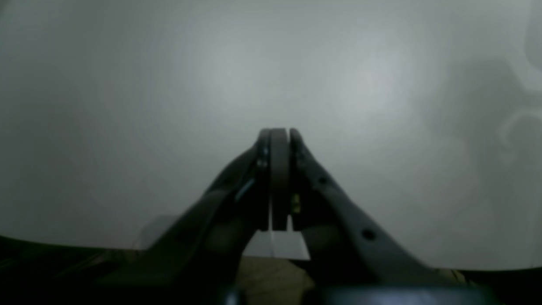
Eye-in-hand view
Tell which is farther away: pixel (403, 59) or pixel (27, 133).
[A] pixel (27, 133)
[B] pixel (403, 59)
A
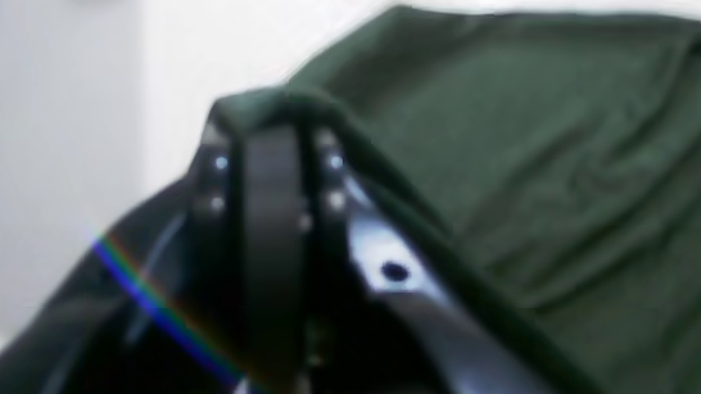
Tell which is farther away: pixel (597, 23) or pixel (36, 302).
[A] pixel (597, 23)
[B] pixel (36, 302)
A
